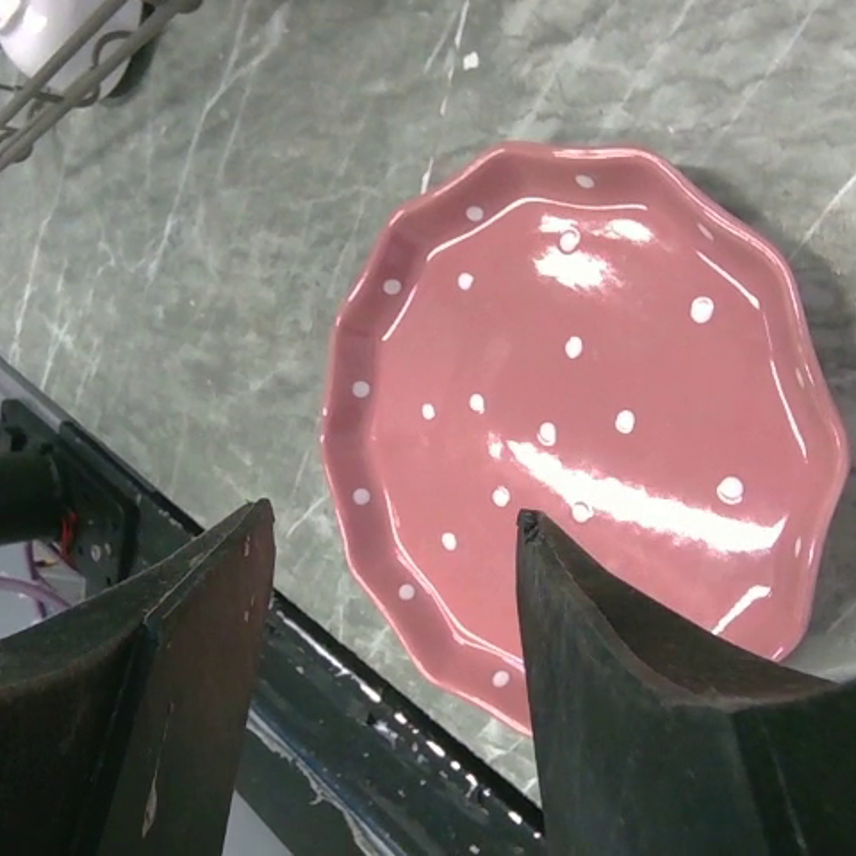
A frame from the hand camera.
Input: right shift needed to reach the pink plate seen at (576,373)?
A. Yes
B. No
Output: A
